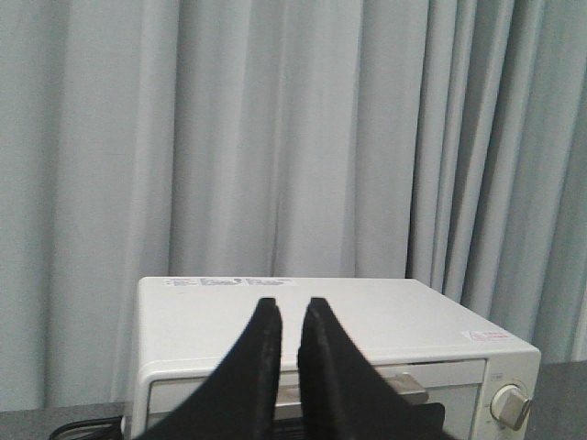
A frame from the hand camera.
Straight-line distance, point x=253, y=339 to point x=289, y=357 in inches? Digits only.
10.8
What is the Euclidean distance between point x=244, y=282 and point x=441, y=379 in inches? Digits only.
8.8
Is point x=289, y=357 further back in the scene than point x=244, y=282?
no
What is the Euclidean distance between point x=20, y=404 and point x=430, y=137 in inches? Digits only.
26.7
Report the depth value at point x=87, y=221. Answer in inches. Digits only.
22.2
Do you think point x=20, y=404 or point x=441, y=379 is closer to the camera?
point x=441, y=379
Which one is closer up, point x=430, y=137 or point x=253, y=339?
point x=253, y=339
